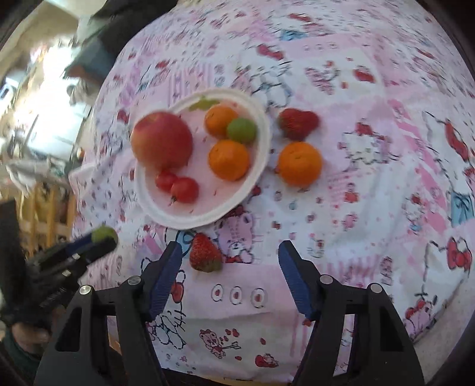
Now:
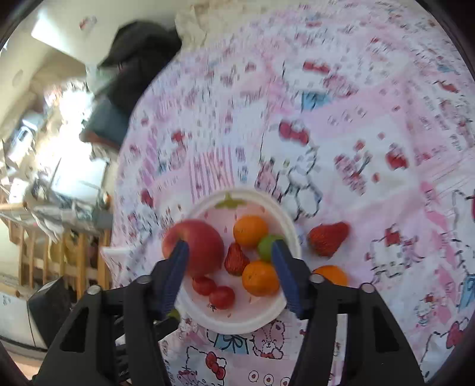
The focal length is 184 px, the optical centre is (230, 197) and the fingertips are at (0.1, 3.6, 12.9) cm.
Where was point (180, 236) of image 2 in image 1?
[149, 122]
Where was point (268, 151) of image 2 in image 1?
[245, 62]
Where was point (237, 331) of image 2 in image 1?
[197, 223]
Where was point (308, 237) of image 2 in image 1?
[278, 118]
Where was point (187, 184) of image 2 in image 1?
[164, 94]
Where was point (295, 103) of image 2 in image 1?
[275, 35]
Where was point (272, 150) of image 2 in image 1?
[249, 60]
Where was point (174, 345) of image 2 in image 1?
[129, 259]
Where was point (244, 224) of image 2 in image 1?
[215, 111]
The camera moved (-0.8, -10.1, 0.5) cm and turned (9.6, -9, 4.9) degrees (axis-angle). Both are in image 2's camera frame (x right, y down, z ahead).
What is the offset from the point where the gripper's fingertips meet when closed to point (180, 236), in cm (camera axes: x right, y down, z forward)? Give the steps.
Same point in image 1: (149, 122)
Lens distortion: too large to triangulate
Estimated depth ≈ 21.9 cm
Right of the camera ≈ -6.2 cm
Down from the camera ≈ 4.8 cm
Offset = (right, down, depth) - fingertips = (-6.2, 4.8, 21.9) - (0.1, 3.6, 12.9) = (-6.3, 1.2, 9.0) cm
Is that point where the fingertips would close? no
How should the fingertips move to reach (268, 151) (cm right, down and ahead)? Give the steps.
Same point in image 1: (245, 62)
Lens distortion: too large to triangulate
Estimated depth ≈ 23.2 cm
Right of the camera ≈ 5.0 cm
Down from the camera ≈ -6.0 cm
Offset = (right, down, depth) - fingertips = (5.0, -6.0, 23.2) - (0.1, 3.6, 12.9) = (4.9, -9.6, 10.3) cm
Is that point where the fingertips would close? no
